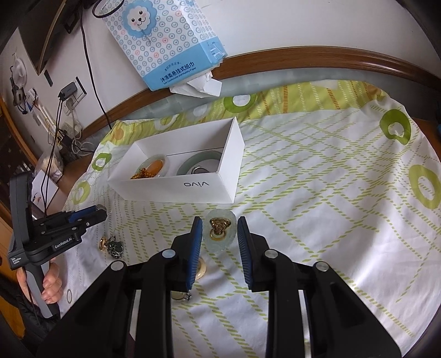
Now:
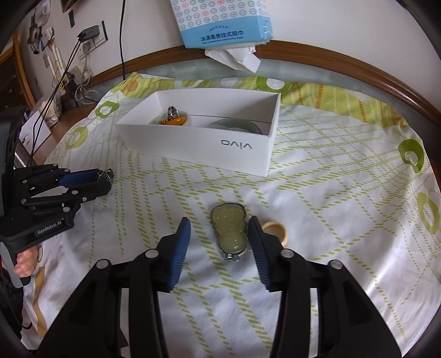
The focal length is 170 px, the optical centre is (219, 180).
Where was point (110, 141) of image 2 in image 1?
[109, 193]
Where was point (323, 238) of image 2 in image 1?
[289, 251]
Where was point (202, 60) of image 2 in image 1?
[171, 96]
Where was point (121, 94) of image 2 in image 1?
[111, 143]
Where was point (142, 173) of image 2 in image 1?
[136, 220]
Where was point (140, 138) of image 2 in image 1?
[128, 190]
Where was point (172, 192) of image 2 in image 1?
[159, 232]
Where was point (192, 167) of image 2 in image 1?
[173, 206]
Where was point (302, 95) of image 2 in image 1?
[268, 104]
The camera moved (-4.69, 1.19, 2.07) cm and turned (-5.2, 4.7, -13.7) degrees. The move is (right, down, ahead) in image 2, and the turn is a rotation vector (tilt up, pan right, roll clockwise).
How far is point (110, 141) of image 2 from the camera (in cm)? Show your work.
In image 1: (109, 193)
Lens distortion: too large to triangulate
Depth ≈ 23.1 cm
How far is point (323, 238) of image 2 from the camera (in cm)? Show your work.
In image 1: (289, 251)
Lens distortion: too large to triangulate
Depth ≈ 10.7 cm
